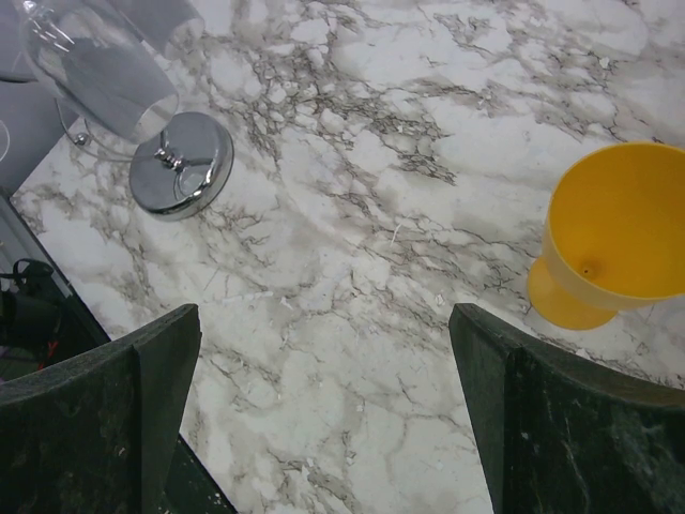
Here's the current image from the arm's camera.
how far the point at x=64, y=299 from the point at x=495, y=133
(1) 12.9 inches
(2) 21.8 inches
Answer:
(2)
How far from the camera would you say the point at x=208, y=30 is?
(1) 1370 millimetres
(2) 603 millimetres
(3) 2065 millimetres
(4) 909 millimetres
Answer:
(2)
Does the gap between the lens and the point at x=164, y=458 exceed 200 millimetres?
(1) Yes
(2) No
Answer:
(2)
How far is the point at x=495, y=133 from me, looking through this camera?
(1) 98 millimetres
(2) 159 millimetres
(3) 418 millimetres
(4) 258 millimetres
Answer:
(3)
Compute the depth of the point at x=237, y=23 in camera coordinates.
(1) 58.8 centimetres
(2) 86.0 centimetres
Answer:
(1)
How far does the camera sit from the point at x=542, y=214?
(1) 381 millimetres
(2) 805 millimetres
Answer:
(1)
